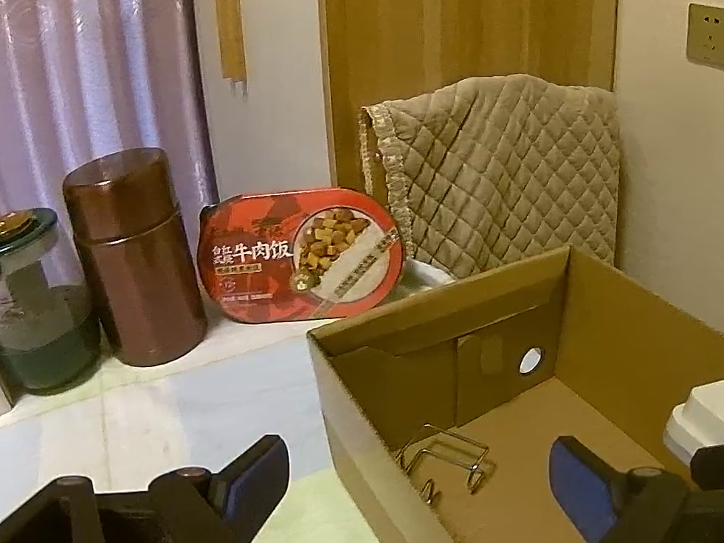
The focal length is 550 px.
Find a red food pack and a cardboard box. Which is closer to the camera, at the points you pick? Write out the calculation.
Red food pack: pixel (293, 255), depth ≈ 53.4 cm
Cardboard box: pixel (440, 356), depth ≈ 38.0 cm
Comparison: 38.0 < 53.4
Answer: cardboard box
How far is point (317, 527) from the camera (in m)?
0.350
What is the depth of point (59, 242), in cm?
43.4
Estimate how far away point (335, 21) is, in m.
0.549
